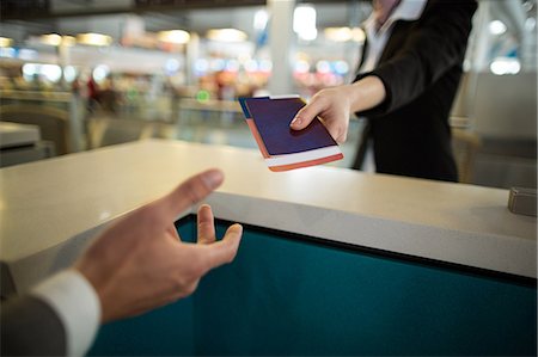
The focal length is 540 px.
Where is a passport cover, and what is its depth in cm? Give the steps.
Position in the image: (285, 137)
Edge pixels: (239, 100), (329, 161)
Size in the image = √((329 - 239)² + (161 - 100)²) = 109 px
Actual size ≈ 14.0 cm
Depth = focal length · actual size / size in the image = 540 · 14.0 / 109 = 69.4 cm
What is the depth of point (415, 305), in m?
0.777
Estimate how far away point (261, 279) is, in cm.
89.2
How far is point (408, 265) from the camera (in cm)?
76.6
